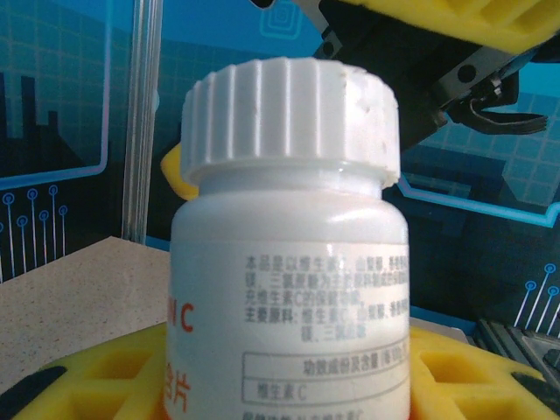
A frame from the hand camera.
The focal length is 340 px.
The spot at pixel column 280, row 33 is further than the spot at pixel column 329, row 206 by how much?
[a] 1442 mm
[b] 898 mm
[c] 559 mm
[c] 559 mm

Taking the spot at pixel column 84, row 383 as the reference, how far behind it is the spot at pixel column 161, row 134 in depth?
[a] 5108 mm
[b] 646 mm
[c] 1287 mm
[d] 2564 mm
[b] 646 mm

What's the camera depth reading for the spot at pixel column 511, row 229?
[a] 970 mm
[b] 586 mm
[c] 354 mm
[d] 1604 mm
[b] 586 mm

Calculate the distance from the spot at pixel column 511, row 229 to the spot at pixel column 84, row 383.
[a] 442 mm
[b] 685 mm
[b] 685 mm

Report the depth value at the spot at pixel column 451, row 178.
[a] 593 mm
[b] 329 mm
[a] 593 mm

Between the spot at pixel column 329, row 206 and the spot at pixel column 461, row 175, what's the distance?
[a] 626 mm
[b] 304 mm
[a] 626 mm

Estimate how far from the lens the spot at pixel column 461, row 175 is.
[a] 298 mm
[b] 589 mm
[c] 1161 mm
[b] 589 mm

